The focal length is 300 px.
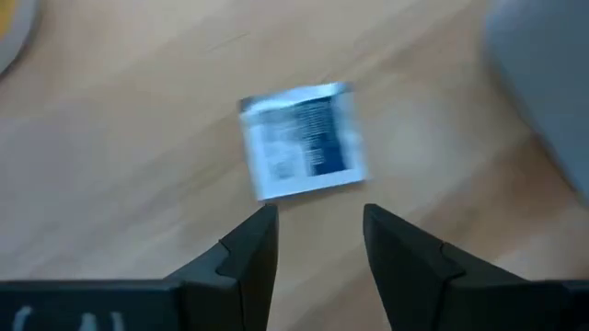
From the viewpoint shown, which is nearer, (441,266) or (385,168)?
(441,266)

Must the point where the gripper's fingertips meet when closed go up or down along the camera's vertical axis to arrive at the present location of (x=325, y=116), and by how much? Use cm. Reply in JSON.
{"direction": "up", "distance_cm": 4.5}

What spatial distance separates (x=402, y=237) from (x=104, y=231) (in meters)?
0.136

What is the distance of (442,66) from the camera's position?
0.151 meters

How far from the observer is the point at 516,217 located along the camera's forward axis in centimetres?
15.0

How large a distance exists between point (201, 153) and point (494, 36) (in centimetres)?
15.7

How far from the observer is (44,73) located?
0.465ft

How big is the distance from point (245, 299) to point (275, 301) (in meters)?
0.092

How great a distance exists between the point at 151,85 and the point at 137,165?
0.129ft

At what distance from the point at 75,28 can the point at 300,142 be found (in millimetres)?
123

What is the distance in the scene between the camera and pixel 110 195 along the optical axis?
0.142 meters

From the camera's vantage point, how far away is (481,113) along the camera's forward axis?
15.1 centimetres

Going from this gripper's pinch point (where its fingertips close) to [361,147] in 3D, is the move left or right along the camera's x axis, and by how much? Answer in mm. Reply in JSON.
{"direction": "right", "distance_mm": 22}

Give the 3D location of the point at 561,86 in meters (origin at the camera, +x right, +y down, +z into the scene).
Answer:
(0.130, -0.040, 0.145)

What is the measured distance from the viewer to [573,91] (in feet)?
0.472

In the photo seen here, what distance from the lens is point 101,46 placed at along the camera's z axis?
14.3 centimetres

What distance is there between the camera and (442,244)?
0.074 m

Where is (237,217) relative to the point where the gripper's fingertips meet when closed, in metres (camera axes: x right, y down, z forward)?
(-0.039, 0.005, 0.035)

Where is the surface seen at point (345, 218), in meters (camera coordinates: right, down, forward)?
(0.024, 0.025, 0.146)

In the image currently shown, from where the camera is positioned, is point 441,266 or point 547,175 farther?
point 547,175

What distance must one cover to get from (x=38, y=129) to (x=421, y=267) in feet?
0.569

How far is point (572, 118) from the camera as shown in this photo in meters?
0.144

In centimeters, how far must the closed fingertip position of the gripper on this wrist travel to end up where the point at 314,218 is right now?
3.7

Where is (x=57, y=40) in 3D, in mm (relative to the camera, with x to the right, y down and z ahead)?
(-116, -62, 142)
